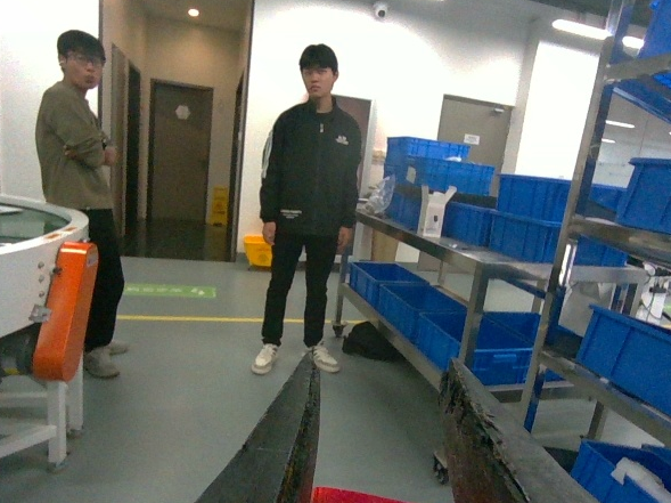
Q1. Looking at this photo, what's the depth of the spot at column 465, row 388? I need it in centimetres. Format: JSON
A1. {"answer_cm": 8.3}

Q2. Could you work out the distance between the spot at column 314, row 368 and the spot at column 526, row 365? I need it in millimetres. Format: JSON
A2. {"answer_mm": 1942}

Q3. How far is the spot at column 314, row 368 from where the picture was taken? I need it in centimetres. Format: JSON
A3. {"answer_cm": 9.4}

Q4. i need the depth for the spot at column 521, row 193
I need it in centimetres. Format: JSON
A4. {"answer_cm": 187.2}

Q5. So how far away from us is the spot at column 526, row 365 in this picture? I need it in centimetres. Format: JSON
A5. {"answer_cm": 181.9}

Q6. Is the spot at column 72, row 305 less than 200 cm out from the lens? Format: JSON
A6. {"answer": true}

